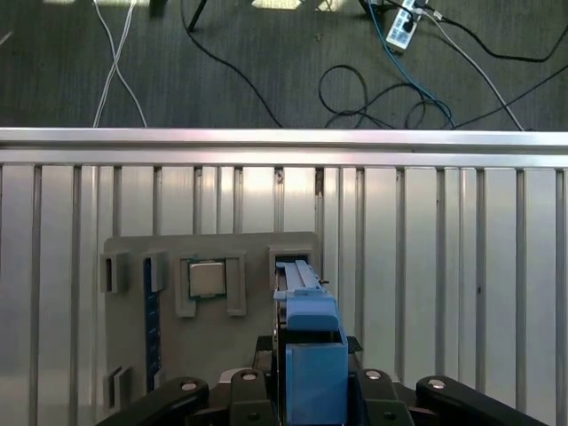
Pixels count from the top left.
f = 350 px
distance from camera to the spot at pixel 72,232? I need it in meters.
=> roughly 0.347 m
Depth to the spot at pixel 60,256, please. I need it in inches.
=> roughly 13.6 in
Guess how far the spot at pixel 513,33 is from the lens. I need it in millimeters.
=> roughly 1211 mm
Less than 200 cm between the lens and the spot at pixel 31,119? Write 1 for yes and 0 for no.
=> 1
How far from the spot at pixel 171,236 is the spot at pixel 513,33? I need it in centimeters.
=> roughly 142.2 cm
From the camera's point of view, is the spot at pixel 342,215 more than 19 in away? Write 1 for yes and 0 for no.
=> 0
